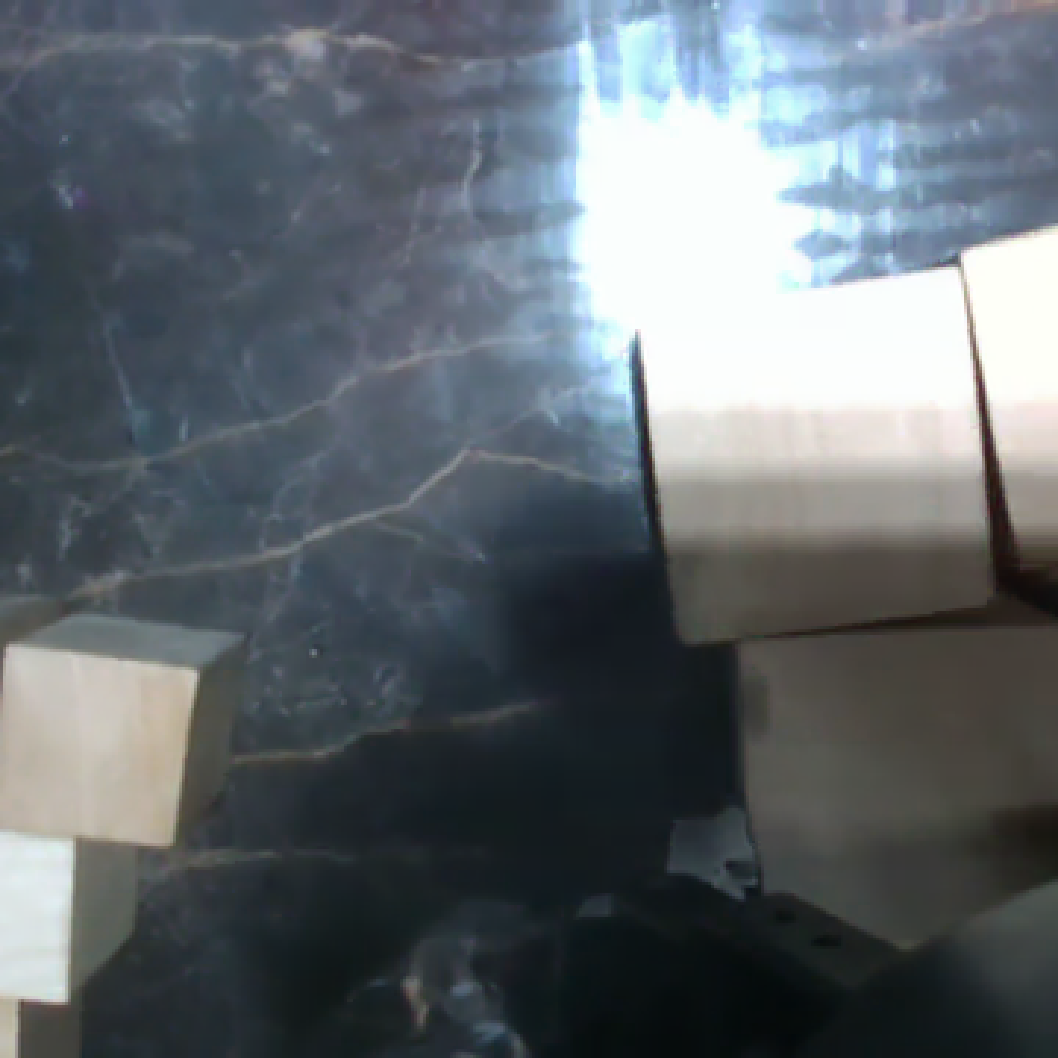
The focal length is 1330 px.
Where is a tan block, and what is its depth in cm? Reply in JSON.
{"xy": [812, 386], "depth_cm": 19.3}
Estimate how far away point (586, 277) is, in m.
0.238
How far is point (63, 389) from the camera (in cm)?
23.8
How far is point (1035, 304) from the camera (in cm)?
19.3
